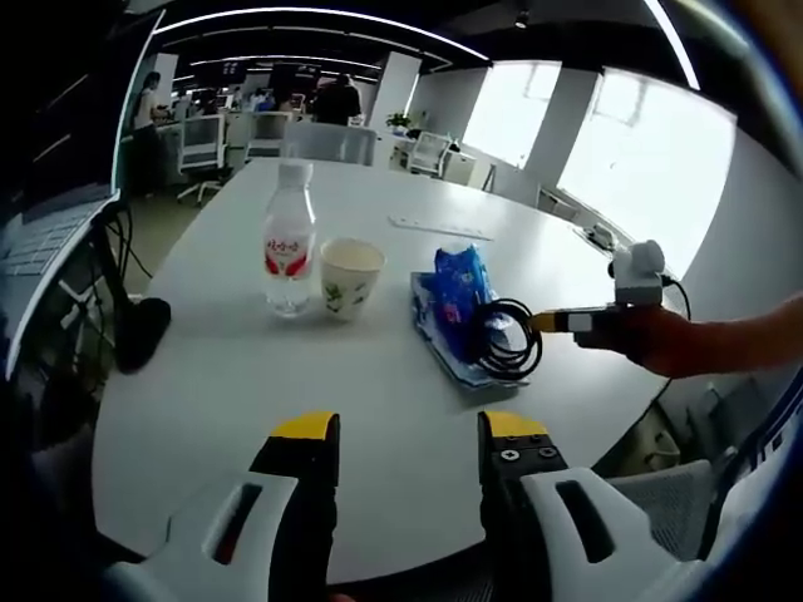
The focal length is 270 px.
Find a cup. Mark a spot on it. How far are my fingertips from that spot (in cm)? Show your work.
Where the fingertips would meet: pixel (403, 401), depth: about 12.4 cm
Cup: pixel (353, 287), depth: about 27.6 cm
Ahead = object depth - fingertip depth = 27.6 - 12.4 = 15.2 cm
Right of the fingertips: about -5.6 cm
Down from the fingertips: about -6.2 cm
Distance = sqrt(ahead^2 + right^2 + down^2) = sqrt(15.2^2 + (-5.6)^2 + (-6.2)^2) = 17.3 cm
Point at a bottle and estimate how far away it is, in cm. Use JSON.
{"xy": [289, 231], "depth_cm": 22.2}
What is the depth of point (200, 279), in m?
0.29
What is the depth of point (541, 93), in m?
2.45
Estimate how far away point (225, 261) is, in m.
0.33
